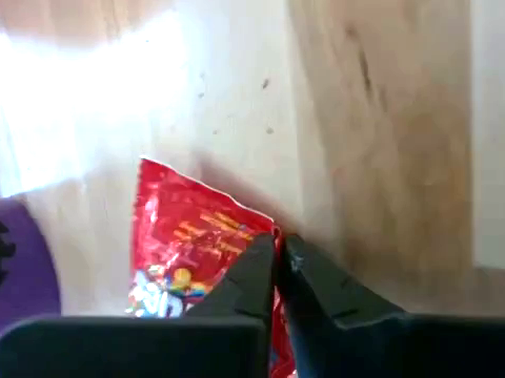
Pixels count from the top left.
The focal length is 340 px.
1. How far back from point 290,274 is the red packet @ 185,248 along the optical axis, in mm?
About 39 millimeters.
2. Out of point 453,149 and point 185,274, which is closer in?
Point 453,149.
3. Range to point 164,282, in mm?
About 129 millimeters.
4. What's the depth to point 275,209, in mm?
About 112 millimeters.
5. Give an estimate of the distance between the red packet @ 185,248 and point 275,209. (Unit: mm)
About 38 millimeters.
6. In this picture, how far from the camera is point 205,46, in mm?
About 115 millimeters.
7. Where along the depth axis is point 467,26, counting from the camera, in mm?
About 72 millimeters.
